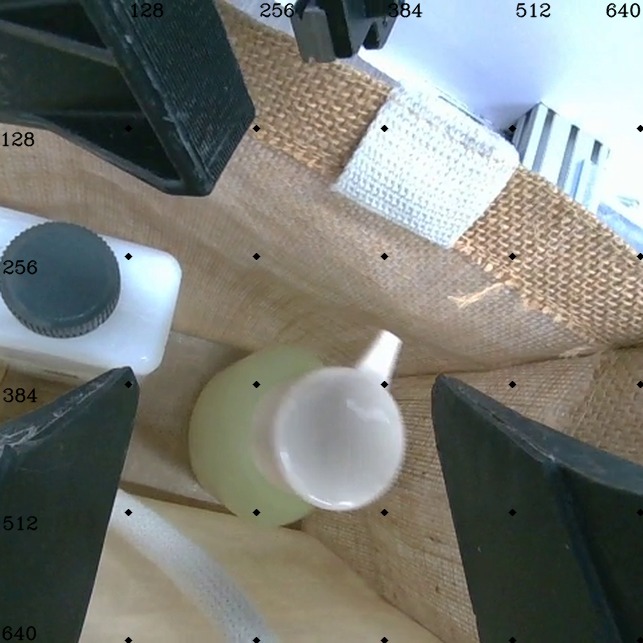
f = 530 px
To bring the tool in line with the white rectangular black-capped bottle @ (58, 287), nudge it left.
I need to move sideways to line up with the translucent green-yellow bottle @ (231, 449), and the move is 1.0 in to the left.
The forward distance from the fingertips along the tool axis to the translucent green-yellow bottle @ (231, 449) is 1.0 in.
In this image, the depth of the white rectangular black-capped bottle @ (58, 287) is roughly 6.2 in.
